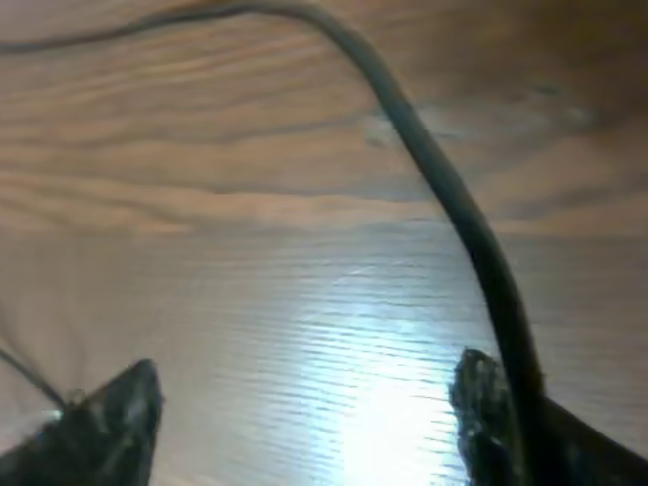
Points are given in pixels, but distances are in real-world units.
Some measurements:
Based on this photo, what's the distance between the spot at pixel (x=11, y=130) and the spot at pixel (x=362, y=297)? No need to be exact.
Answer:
10 inches
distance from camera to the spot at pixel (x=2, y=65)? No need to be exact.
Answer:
11 inches
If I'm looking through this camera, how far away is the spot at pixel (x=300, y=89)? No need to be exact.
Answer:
8 inches
